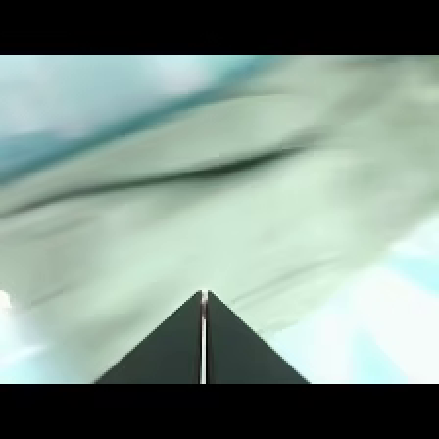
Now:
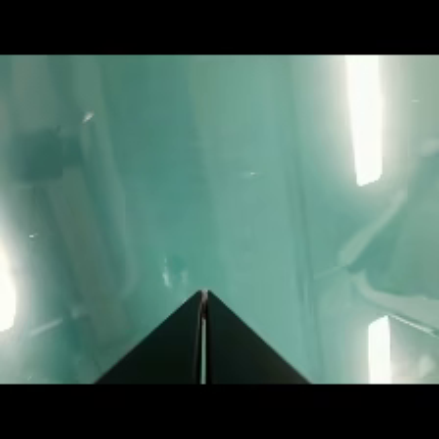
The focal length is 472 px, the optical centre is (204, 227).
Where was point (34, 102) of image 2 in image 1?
out of view
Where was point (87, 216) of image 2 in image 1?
out of view
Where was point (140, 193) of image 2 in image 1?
out of view
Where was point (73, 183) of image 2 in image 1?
out of view
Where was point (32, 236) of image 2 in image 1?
out of view
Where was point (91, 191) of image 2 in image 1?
out of view
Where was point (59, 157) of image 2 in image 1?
out of view
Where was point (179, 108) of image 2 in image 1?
out of view
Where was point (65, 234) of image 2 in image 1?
out of view
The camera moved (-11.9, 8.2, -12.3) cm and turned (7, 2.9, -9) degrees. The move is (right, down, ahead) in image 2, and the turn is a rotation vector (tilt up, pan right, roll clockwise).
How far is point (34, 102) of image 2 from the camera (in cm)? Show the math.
Match in image 1: out of view, so can't triangulate
Estimated depth ≈ 31.4 cm
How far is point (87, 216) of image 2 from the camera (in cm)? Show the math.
Match in image 1: out of view, so can't triangulate
Estimated depth ≈ 34.9 cm
